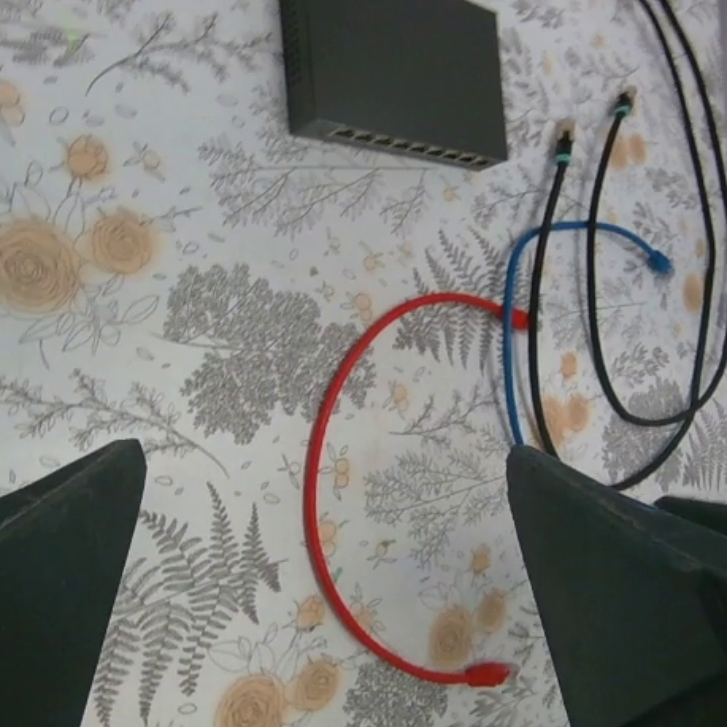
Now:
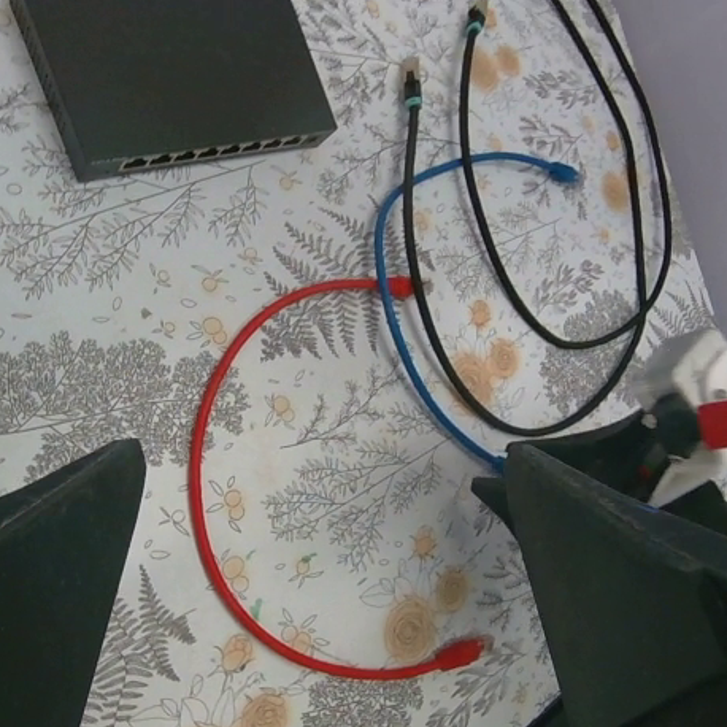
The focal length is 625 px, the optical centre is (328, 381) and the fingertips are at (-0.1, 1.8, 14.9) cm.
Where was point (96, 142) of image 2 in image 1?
[329, 102]
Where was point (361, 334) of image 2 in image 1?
[474, 351]
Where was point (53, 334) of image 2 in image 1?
[236, 263]
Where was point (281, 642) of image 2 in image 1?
[350, 614]
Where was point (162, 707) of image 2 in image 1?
[238, 644]
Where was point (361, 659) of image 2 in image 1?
[407, 653]
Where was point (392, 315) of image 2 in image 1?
[507, 342]
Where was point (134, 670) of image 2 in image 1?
[224, 601]
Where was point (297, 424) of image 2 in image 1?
[408, 416]
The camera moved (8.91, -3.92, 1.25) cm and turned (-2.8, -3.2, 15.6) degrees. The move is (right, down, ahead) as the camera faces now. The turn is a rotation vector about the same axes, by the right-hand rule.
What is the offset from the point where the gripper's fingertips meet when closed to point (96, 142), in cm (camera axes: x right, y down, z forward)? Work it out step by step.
Same point in image 1: (329, 102)
Lens distortion: small
Without the rotation = (329, 102) rotated by (2.8, 3.2, -15.6) degrees = (283, 71)
Shift in x = 283 - 96 = 187 px
Pixels from centre = 283 - 328 = -45 px
Depth = (focal length * move right - pixels from centre * move ahead) / shift = (625 * 8.91 - (-45) * 1.25) / 187 = (5568.75 - (-56.25)) / 187 = 5625 / 187 = 30.1 cm
Right of the camera ≈ -11.3 cm
Down from the camera ≈ -11.7 cm
Offset = (right, down, depth) - fingertips = (-11.3, -11.7, 30.1) - (-0.1, 1.8, 14.9) = (-11.2, -13.5, 15.2) cm
Is that point where the fingertips would close? no
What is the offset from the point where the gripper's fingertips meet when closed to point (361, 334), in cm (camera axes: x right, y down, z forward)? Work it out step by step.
Same point in image 1: (474, 351)
Lens distortion: small
Without the rotation = (474, 351) rotated by (2.8, 3.2, -15.6) degrees = (494, 276)
Shift in x = 494 - 361 = 133 px
Pixels from centre = 494 - 328 = 166 px
Depth = (focal length * move right - pixels from centre * move ahead) / shift = (625 * 8.91 - 166 * 1.25) / 133 = (5568.75 - 207.5) / 133 = 5361.25 / 133 = 40.3 cm
Right of the camera = (x - centre x) * depth / focal length = (361 - 328) * 40.3 / 625 = 2.1 cm
Down from the camera = (y - centre y) * depth / focal length = (334 - 381) * 40.3 / 625 = -3.0 cm
Offset = (right, down, depth) - fingertips = (2.1, -3.0, 40.3) - (-0.1, 1.8, 14.9) = (2.2, -4.8, 25.4) cm
Is that point where the fingertips would close? no
